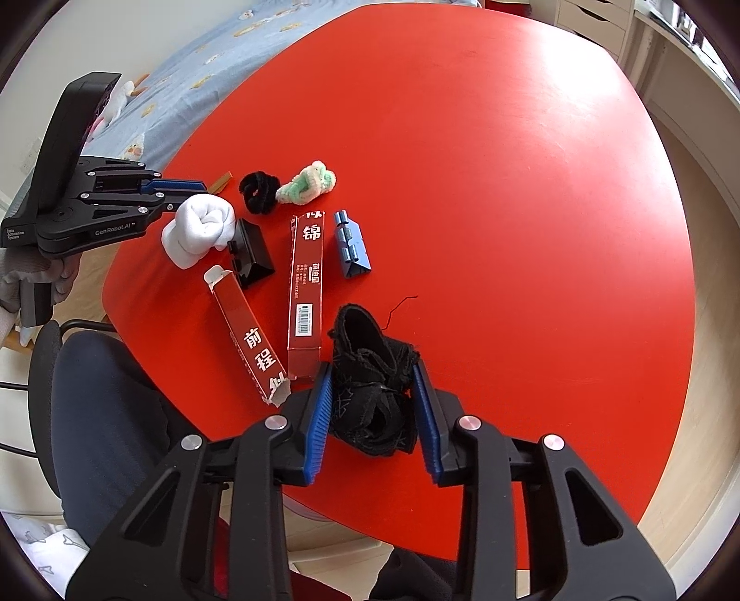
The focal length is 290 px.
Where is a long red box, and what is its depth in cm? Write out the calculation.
Position in the image: (305, 296)
Edge pixels: (289, 295), (322, 296)
Span in the image = √((322 − 289)² + (296 − 295)²) = 33 px
Real span ≈ 1.7 cm
Depth = focal length × real span / span in the image = 290 × 1.7 / 33 = 14.9 cm
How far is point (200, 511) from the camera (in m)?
0.05
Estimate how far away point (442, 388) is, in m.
0.13
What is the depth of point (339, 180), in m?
0.18
